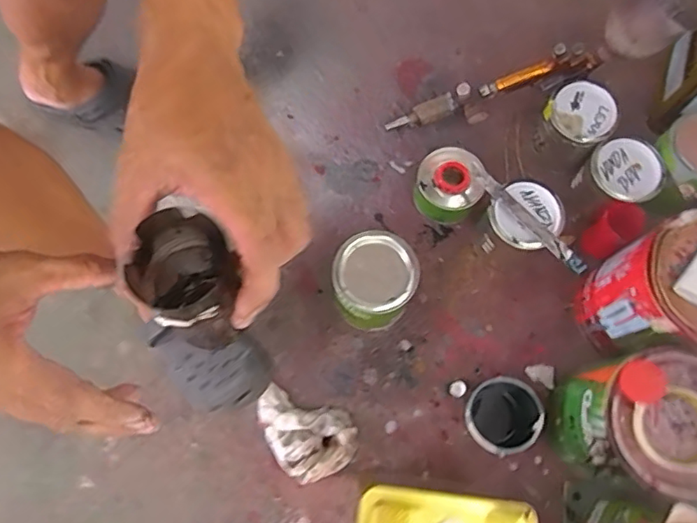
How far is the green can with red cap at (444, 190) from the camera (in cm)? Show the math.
Endpoints: (448, 146), (448, 225)
Physical span: about 12.1 cm
Apparent span = 225 - 146 = 79 px
Focal length: about 560 px
Distance from the camera = focal length * physical span / apparent span = 560 * 12.1 / 79 = 85.8 cm
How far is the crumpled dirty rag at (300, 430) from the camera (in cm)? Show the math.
Endpoints: (256, 406), (358, 447)
Physical span: about 15.1 cm
Apparent span = sqrt((358 - 256)^2 + (447 - 406)^2) = 110 px
Distance from the camera = focal length * physical span / apparent span = 560 * 15.1 / 110 = 76.9 cm
